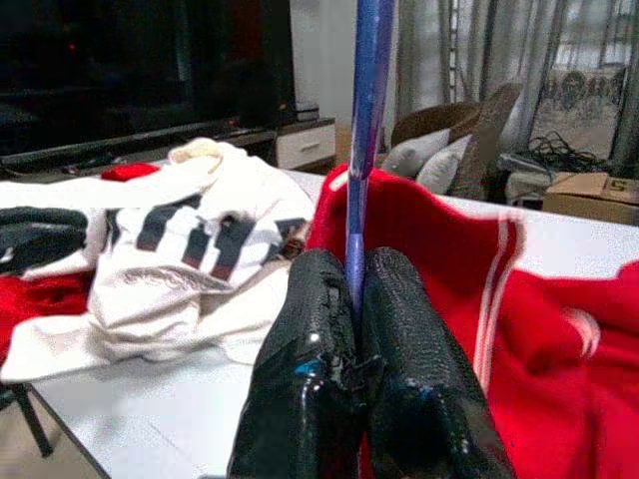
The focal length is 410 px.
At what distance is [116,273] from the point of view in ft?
1.24

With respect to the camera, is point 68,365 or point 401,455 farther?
point 68,365

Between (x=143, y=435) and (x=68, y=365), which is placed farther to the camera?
(x=68, y=365)

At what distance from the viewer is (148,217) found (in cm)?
40.9

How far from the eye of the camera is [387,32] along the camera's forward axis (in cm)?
7.6

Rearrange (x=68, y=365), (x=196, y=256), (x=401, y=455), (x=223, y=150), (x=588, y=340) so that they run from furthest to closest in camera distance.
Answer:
(x=223, y=150)
(x=196, y=256)
(x=68, y=365)
(x=588, y=340)
(x=401, y=455)

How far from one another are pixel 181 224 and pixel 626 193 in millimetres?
1328

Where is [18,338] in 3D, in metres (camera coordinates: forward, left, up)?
(0.349, 0.261, -0.089)

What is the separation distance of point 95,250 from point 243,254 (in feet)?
0.49

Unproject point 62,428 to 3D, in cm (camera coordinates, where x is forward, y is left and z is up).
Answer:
(28.8, 18.4, -13.8)

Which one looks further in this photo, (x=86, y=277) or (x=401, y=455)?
(x=86, y=277)

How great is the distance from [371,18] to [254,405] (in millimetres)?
69

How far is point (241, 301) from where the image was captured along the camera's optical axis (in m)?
0.38

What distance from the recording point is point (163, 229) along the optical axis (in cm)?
40.1

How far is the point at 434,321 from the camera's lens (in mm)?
67

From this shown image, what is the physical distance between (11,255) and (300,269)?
0.788ft

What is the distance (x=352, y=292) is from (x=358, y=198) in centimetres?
2.0

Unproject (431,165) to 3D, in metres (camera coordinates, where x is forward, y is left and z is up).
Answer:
(1.426, -0.397, 0.249)

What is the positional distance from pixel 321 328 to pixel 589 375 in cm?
26.5

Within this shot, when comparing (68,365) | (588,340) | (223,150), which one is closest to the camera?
(588,340)

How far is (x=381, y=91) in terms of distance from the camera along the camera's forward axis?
78mm

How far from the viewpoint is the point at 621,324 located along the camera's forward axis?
0.914 feet

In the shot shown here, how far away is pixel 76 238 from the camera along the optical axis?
0.28 meters
